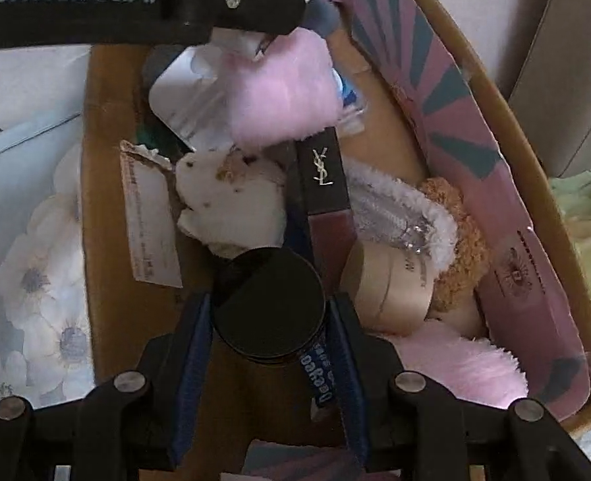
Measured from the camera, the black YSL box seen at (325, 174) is 16.9 centimeters away.
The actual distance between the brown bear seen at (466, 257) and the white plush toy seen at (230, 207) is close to 10.6 centimeters.
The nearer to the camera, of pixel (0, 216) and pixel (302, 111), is pixel (302, 111).
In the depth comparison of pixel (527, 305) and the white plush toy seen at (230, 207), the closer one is pixel (527, 305).
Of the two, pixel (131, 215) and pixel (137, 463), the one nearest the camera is pixel (137, 463).
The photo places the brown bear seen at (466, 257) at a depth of 16.5 centimeters.
